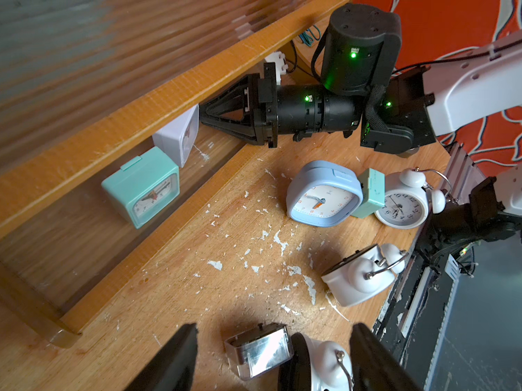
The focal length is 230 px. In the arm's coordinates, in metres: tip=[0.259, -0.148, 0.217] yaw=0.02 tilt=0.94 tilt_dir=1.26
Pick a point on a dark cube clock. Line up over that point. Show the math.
Dark cube clock: pixel (258, 350)
Going straight down, the gripper lands at: (200, 317)
Offset right in the picture ≈ 0.048 m
Offset up in the picture ≈ -0.026 m
Picture right, in the arm's axes = (cos(yaw), sin(yaw)) = (cos(0.02), sin(0.02)) = (1.000, 0.020)
Picture up, in the arm's axes = (-sin(yaw), cos(yaw)) = (-0.020, 1.000)
Move = offset right × picture right + offset up × picture up = 0.048 × (1.000, 0.020) + (-0.026) × (-0.020, 1.000) = (0.049, -0.025) m
New position = tip + move = (0.259, -0.148) + (0.049, -0.025) = (0.308, -0.173) m
Distance to move = √(0.049² + (-0.025)²) = 0.055 m
Lined up before the move (within 0.02 m)? 0.055 ≥ 0.02, so no
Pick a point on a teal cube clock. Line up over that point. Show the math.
Teal cube clock: pixel (144, 187)
Going straight down, the gripper lands at: (200, 317)
Offset right in the picture ≈ -0.071 m
Offset up in the picture ≈ 0.101 m
Picture right, in the arm's axes = (cos(yaw), sin(yaw)) = (cos(0.02), sin(0.02)) = (1.000, 0.020)
Picture up, in the arm's axes = (-sin(yaw), cos(yaw)) = (-0.020, 1.000)
Move = offset right × picture right + offset up × picture up = -0.071 × (1.000, 0.020) + 0.101 × (-0.020, 1.000) = (-0.073, 0.100) m
New position = tip + move = (0.259, -0.148) + (-0.073, 0.100) = (0.186, -0.048) m
Distance to move = √((-0.073)² + 0.100²) = 0.124 m
Lined up before the move (within 0.02 m)? 0.124 ≥ 0.02, so no
